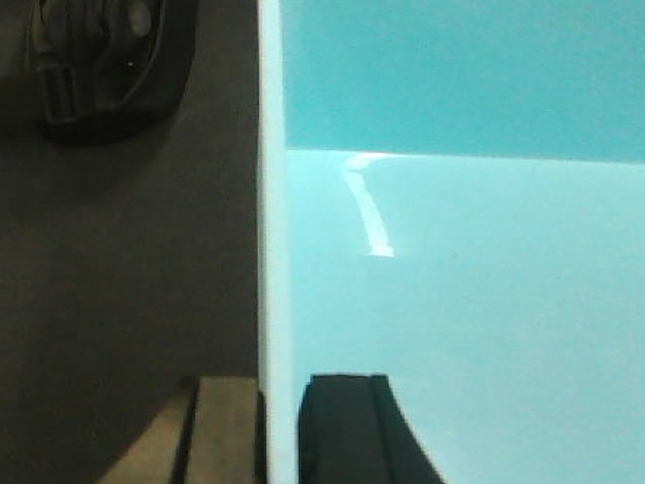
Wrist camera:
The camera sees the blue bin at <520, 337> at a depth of 23.0cm.
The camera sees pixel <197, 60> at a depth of 66.1cm.
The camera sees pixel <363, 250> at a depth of 23.8cm.
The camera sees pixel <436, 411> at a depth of 22.2cm.
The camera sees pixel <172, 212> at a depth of 60.2cm.
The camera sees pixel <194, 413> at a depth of 9.4cm.
